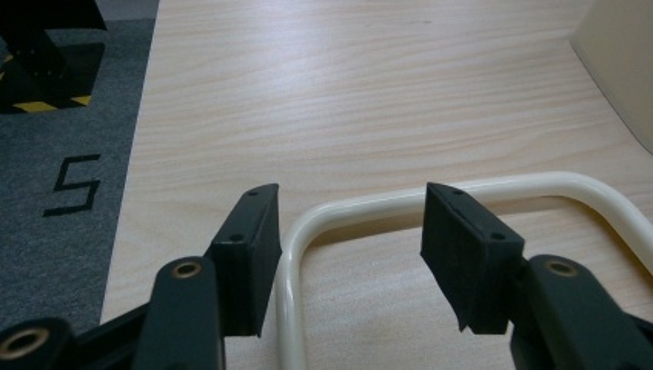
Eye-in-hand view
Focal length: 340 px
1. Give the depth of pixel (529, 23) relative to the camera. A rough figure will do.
~26 cm
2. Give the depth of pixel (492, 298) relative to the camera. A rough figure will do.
~7 cm
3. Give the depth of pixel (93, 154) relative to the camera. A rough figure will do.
~98 cm
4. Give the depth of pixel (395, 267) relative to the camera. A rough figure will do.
~14 cm
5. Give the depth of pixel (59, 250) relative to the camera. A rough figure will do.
~81 cm
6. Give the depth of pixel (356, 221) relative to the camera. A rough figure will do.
~15 cm
